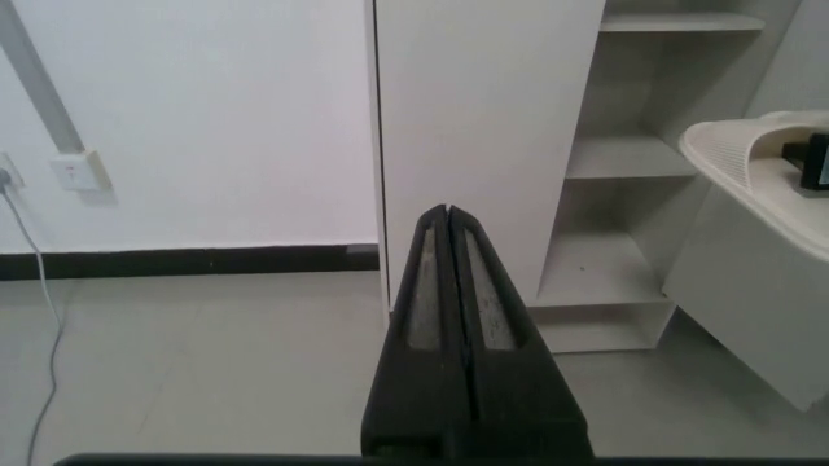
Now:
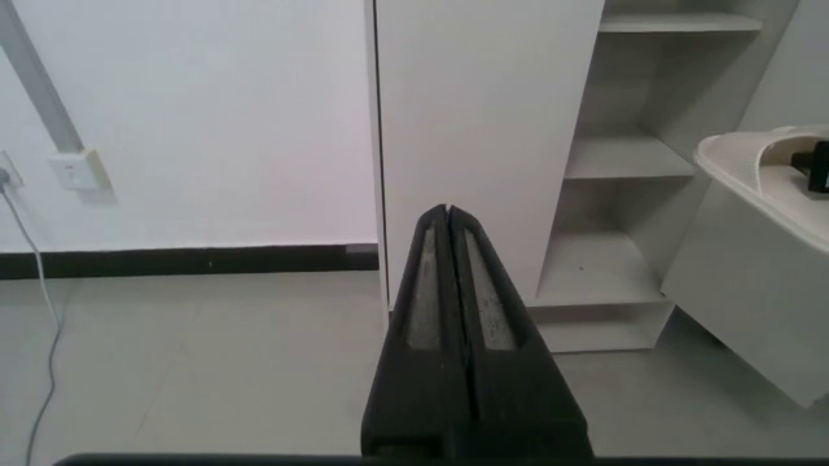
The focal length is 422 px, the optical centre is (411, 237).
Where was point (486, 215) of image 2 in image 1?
[486, 215]
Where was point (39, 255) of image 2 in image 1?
[40, 256]
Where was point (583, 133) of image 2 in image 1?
[584, 134]
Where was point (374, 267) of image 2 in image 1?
[375, 267]
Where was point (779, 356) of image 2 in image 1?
[781, 357]
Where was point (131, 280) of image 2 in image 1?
[132, 280]
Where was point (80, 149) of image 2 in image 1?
[81, 150]
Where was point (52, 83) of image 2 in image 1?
[52, 84]
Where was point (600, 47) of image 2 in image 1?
[601, 46]
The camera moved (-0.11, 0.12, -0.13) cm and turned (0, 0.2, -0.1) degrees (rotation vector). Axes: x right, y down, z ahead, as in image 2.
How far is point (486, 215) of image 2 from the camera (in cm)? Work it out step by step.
In image 1: (486, 215)
Lens distortion: small
With the camera's turn undone = (486, 215) rotated by (0, -0.2, 0.1) degrees = (485, 215)
Disparity in x = 485 - 486 = -1 px, too small to triangulate
Estimated depth ≈ 54.7 cm
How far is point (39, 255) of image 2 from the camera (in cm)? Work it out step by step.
In image 1: (40, 256)
Lens distortion: small
With the camera's turn undone = (40, 256) rotated by (0, -0.2, 0.1) degrees = (37, 255)
Disparity in x = 37 - 39 = -2 px, too small to triangulate
Estimated depth ≈ 80.2 cm
